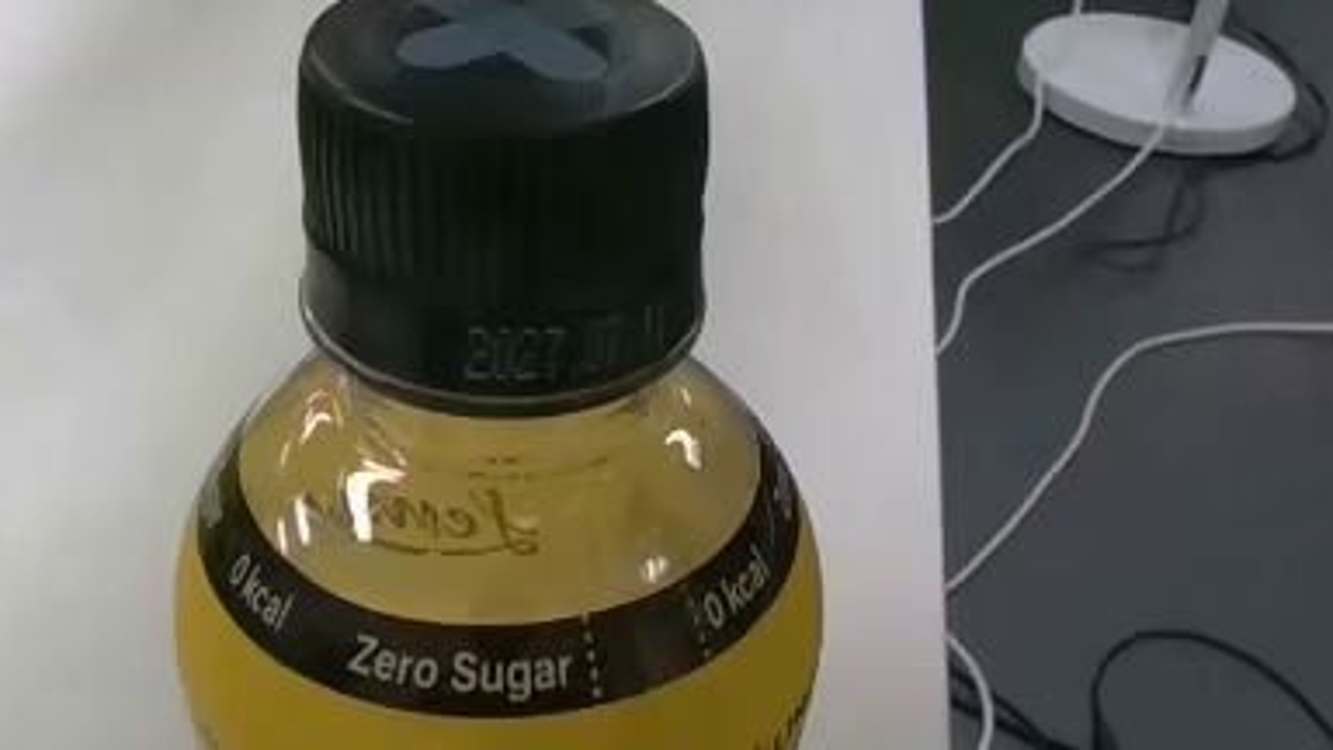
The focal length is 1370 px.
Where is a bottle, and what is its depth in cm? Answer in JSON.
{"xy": [498, 675], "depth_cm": 10.7}
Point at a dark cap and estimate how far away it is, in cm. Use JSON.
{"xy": [477, 189], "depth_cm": 9.1}
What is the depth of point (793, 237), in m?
0.48
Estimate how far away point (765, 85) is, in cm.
57.7
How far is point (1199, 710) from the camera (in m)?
1.30
